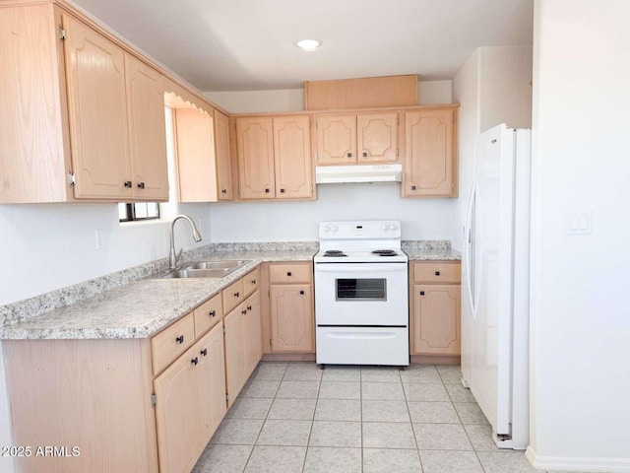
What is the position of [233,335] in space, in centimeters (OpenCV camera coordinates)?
(-52, 64, 252)

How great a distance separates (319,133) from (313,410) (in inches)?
87.1

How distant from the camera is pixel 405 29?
245 cm

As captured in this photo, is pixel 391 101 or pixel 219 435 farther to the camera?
pixel 391 101

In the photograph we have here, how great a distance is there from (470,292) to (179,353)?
180 cm

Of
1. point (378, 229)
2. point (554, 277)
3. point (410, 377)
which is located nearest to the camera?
point (554, 277)

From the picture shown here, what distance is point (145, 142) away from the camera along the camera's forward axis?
2.04 metres

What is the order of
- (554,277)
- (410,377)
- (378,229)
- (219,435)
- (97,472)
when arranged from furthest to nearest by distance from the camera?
1. (378,229)
2. (410,377)
3. (219,435)
4. (554,277)
5. (97,472)

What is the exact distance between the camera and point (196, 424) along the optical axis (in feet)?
6.23

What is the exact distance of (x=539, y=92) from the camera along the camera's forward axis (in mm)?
1899

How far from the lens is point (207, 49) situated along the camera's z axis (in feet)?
8.83

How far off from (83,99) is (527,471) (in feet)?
8.70

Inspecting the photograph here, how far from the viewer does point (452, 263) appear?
3127mm

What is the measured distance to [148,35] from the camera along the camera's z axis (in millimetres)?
2451

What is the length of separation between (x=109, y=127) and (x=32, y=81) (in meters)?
0.33

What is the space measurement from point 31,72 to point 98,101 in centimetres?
25

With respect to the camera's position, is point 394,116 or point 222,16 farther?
point 394,116

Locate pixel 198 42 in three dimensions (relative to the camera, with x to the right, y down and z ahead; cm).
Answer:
(-76, -127, 257)

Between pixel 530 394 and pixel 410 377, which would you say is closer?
pixel 530 394

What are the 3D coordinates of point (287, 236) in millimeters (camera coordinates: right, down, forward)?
(-266, -5, 3844)

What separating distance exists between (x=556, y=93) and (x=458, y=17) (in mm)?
805

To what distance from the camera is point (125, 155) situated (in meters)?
1.85

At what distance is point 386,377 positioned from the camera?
3033 millimetres
